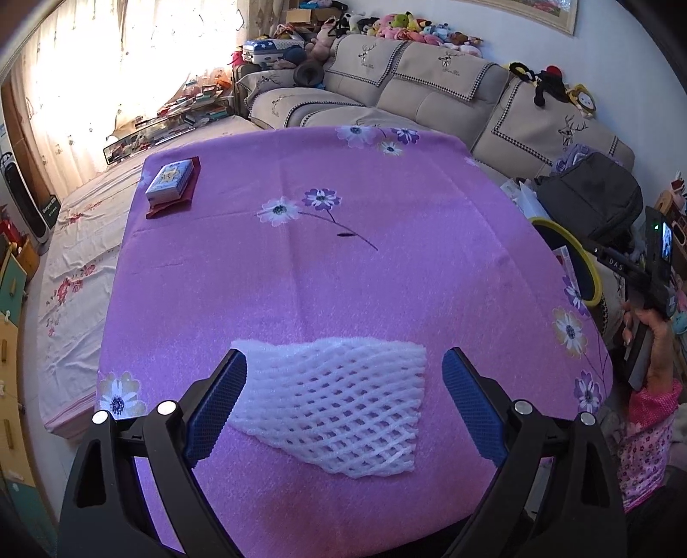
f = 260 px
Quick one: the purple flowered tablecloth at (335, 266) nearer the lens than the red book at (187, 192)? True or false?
True.

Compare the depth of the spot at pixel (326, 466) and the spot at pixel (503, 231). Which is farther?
The spot at pixel (503, 231).

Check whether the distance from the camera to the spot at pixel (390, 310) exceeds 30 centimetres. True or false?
False.

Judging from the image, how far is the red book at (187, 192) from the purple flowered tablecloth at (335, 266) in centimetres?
24.1 centimetres.

